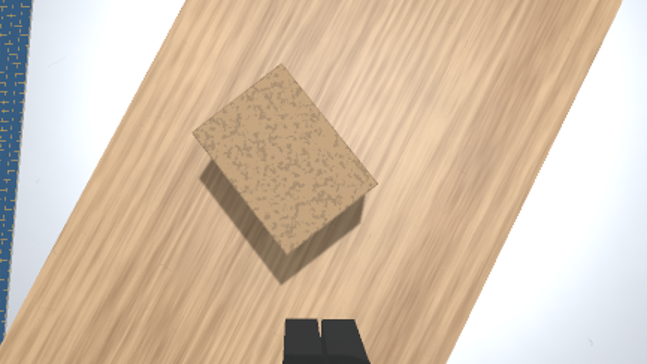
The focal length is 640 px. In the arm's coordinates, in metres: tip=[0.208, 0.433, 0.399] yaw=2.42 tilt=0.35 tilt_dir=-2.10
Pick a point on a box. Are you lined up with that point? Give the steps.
Box: pixel (284, 158)
Where the gripper would land: (316, 264)
Offset right in the image ≈ -0.018 m
Offset up in the image ≈ 0.063 m
Image right, in the arm's axes = (cos(yaw), sin(yaw)) = (cos(2.42), sin(2.42)) = (-0.751, 0.661)
Image up, in the arm's axes = (-sin(yaw), cos(yaw)) = (-0.661, -0.751)
Move = offset right * image right + offset up * image up = -0.018 * (-0.751, 0.661) + 0.063 * (-0.661, -0.751) = (-0.028, -0.059) m
Goal = tip + move = (0.208, 0.433) + (-0.028, -0.059) = (0.180, 0.374) m
Length of the move = sqrt((-0.028)^2 + (-0.059)^2) = 0.065 m
Lined up (within 0.02 m)? 0.065 >= 0.02, so no
